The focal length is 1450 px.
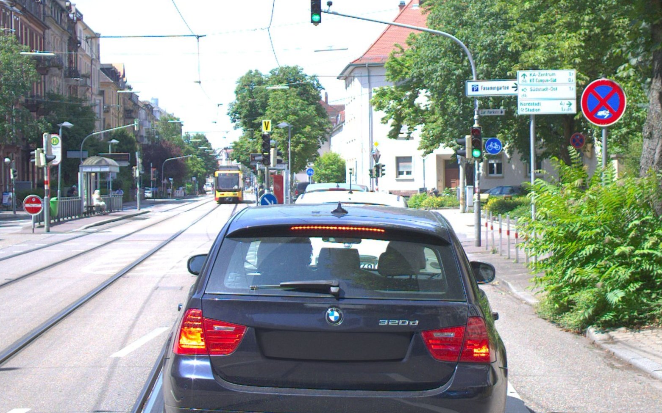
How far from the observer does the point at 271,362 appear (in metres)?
6.82

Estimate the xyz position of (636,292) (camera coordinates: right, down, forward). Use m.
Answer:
(3.36, 0.94, 15.98)

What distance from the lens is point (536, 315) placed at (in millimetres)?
18905

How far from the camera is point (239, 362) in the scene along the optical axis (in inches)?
268

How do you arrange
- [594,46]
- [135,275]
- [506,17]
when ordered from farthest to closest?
1. [506,17]
2. [594,46]
3. [135,275]

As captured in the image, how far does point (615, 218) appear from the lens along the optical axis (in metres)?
16.3

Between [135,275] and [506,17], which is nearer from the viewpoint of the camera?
[135,275]

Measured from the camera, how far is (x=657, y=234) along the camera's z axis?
16482mm

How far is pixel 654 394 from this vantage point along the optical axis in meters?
11.4

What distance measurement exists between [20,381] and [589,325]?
22.9 ft

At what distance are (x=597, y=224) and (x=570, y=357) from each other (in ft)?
10.5

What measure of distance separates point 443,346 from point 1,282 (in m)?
18.0

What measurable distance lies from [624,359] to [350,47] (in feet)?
191

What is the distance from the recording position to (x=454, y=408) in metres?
6.67

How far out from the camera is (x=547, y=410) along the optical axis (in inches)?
408

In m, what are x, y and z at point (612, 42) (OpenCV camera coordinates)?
(8.58, -4.98, 44.21)

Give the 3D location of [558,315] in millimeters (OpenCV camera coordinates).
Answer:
(2790, 1328, 17804)

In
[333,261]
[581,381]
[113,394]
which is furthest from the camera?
[581,381]

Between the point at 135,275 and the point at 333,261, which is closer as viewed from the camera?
the point at 333,261

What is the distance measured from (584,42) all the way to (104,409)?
3506cm

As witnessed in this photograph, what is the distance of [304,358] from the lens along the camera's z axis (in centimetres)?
683

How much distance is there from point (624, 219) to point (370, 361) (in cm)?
1006

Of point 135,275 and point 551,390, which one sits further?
point 135,275
